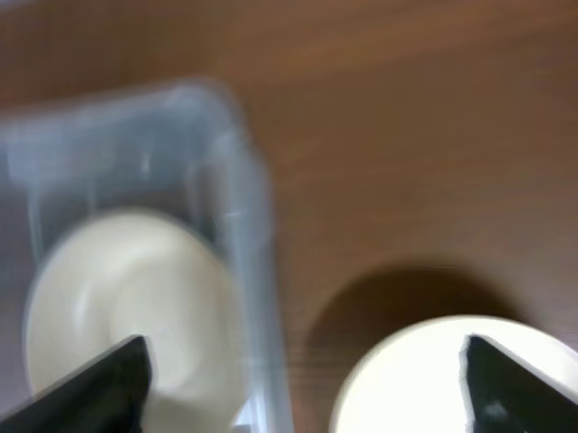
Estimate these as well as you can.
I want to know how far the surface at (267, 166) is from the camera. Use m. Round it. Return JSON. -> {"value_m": 0.35}
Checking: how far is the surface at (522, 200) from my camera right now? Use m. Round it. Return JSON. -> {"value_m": 0.31}
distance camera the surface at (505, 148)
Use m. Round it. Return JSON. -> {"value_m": 0.31}
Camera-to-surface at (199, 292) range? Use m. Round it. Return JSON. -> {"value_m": 0.35}
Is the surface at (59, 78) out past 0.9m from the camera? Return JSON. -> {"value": false}
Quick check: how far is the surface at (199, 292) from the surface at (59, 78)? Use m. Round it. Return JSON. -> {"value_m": 0.26}
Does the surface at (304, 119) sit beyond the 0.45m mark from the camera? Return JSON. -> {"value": false}
